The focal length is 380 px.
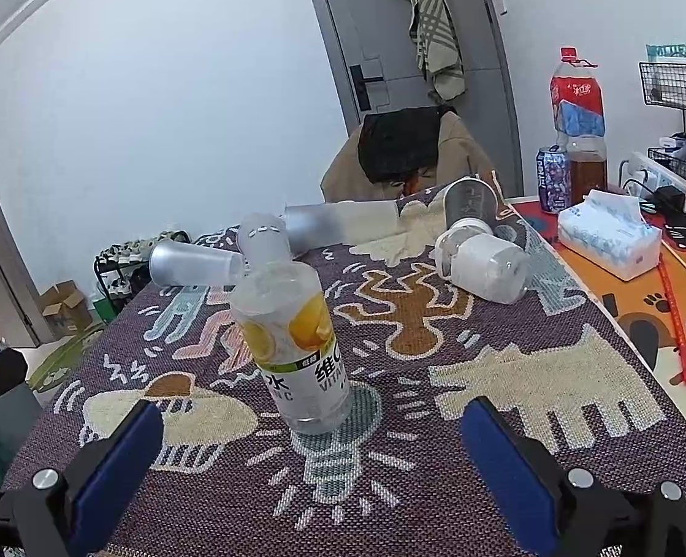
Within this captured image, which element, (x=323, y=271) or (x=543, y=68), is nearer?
(x=323, y=271)

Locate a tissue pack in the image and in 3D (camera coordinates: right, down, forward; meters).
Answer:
[607, 234], at (0.334, -0.058, 0.387)

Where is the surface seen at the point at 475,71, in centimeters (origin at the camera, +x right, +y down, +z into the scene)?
(68.4, -103.8, 160.6)

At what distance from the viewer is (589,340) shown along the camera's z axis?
0.296 metres

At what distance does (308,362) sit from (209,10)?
6.615 feet

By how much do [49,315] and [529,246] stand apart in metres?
2.981

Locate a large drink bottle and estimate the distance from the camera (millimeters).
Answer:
[577, 116], 515 millimeters

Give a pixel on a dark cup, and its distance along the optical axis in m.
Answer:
[471,203], 0.491 m

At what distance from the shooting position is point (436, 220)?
0.632m

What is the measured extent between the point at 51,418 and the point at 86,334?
247.9 centimetres

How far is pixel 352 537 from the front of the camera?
0.200m

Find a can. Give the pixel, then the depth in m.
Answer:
[552, 178], 0.553 m

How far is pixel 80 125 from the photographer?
1.733 meters

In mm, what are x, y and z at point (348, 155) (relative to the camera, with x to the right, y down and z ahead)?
(23, -411, 1220)

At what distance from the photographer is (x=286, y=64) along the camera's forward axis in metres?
1.648

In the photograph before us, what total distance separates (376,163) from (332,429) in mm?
1012

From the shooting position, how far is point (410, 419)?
283 millimetres

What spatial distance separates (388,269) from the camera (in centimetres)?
52.1

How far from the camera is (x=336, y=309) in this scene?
17.95 inches

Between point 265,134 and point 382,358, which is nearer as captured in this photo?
point 382,358

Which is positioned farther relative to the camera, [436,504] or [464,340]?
[464,340]

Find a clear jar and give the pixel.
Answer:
(484, 264)
